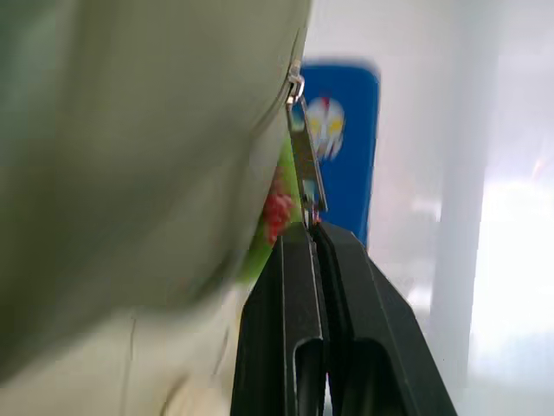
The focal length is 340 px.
the spot at pixel (311,301) camera depth:
0.065 metres
the spot at pixel (311,302) z-depth:
0.064 metres
the spot at pixel (324,293) range from camera:
0.068 metres
Distance (the spot at pixel (311,302), the spot at pixel (332,304)):
0.004 metres
